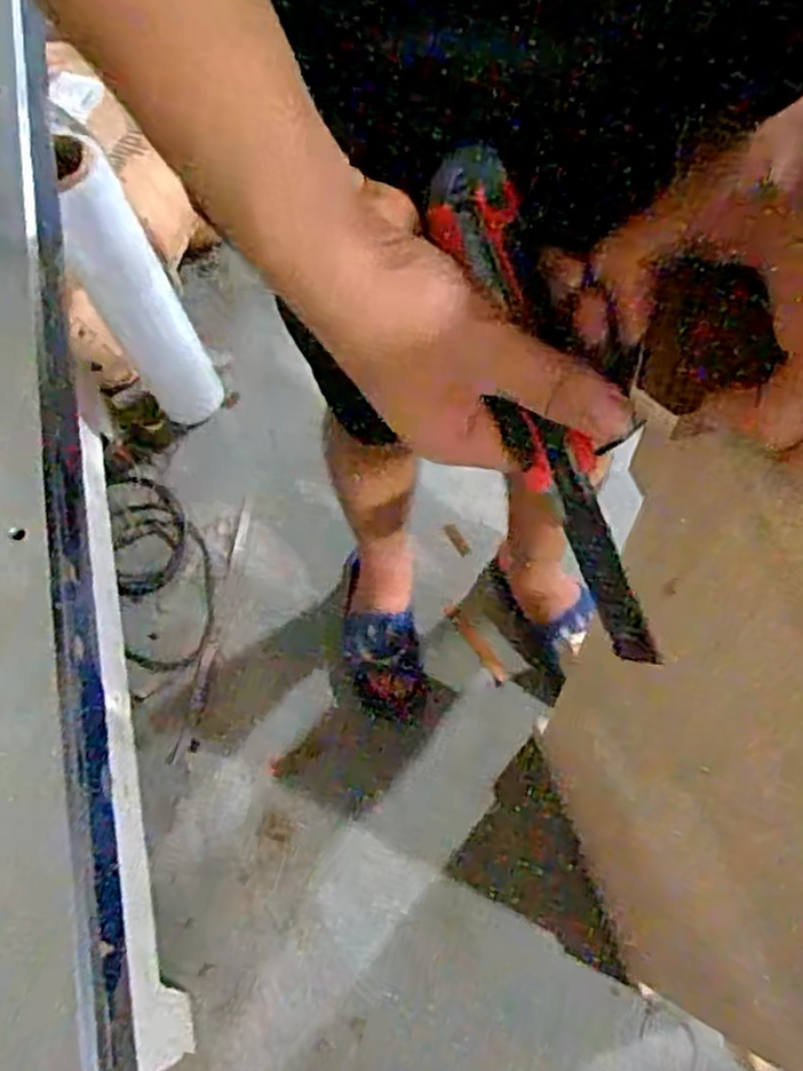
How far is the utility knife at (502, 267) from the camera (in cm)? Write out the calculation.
Edge pixels: (456, 148), (623, 660)
True size parallel to the image plane ≈ 21.6 cm
Size in the image = √((623 - 456)² + (660 - 148)²) = 539 px
Focal length ≈ 830 px
Distance = focal length · true size / size in the image = 830 · 21.6 / 539 = 33.3 cm
